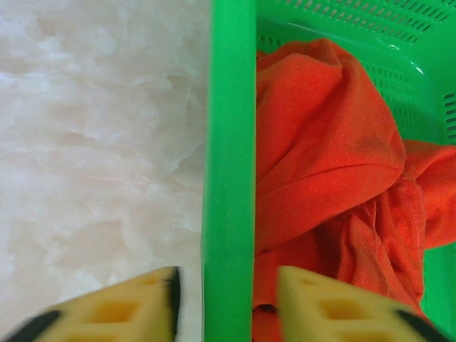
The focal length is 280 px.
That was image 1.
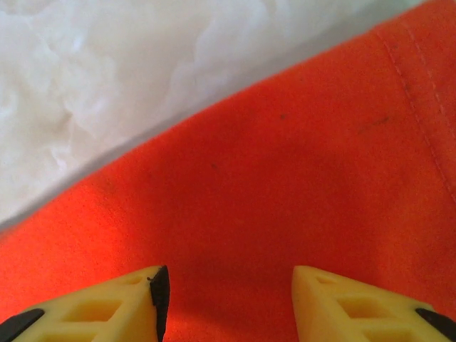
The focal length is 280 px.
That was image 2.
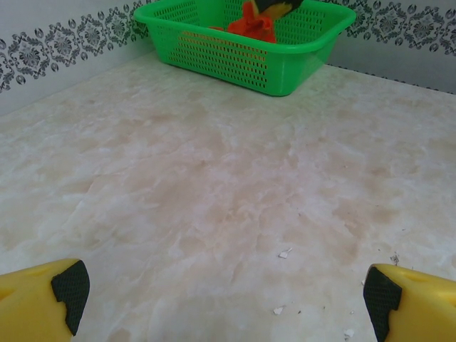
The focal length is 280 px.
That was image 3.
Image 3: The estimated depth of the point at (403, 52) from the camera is 0.539 meters.
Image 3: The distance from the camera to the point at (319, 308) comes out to 0.225 meters.
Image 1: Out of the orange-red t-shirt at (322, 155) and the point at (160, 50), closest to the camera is the orange-red t-shirt at (322, 155).
